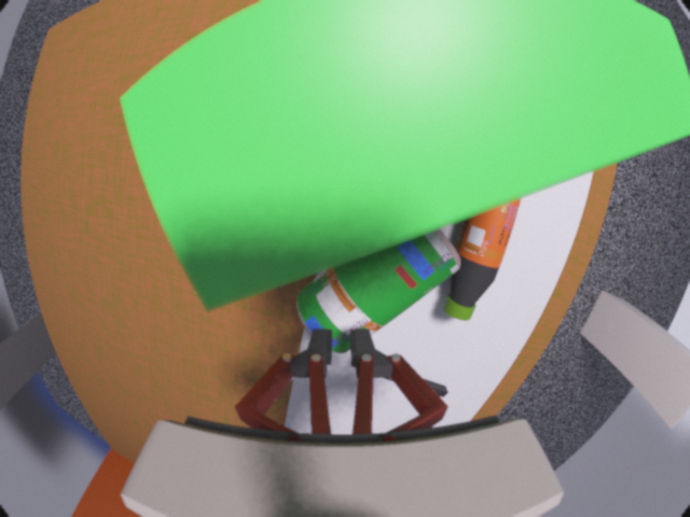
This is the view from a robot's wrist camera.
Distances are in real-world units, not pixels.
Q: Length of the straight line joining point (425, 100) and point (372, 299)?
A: 15.7 centimeters
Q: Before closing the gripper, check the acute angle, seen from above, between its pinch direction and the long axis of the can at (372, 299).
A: 42°
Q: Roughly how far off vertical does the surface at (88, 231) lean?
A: 90°
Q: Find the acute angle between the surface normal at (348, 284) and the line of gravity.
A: 40°
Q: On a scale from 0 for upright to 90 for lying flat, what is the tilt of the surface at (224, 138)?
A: 90°
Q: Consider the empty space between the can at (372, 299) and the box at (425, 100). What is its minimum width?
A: 2.6 centimeters
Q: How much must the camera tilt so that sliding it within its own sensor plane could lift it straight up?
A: 71°
